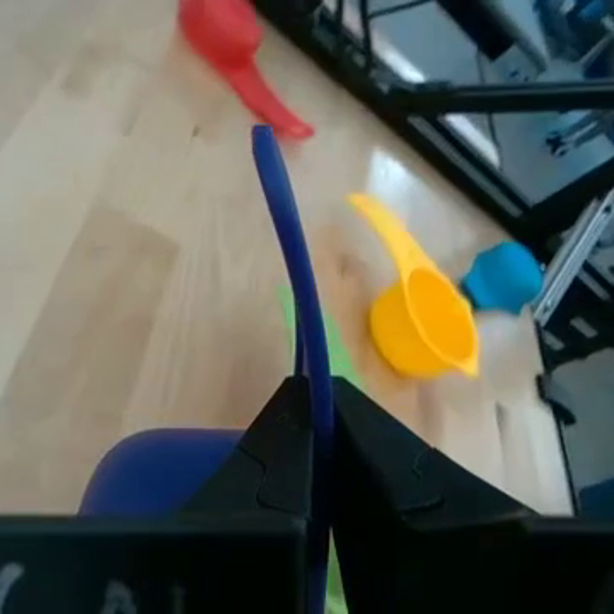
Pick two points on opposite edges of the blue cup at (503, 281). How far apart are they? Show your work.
Real size ≈ 6.4 cm
Edges: (477, 255), (527, 305)
Apparent size = √((527 − 477)² + (305 − 255)²) = 71 px
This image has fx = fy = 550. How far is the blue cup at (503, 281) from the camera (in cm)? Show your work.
Distance from the camera = focal length × real size / apparent size = 550 × 6.4 / 71 = 49.6 cm
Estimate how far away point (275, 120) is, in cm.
39.8
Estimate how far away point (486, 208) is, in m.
0.60
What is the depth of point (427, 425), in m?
0.36
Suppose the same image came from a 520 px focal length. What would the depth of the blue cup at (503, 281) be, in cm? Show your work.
Distance from the camera = focal length × real size / apparent size = 520 × 6.4 / 71 = 46.9 cm
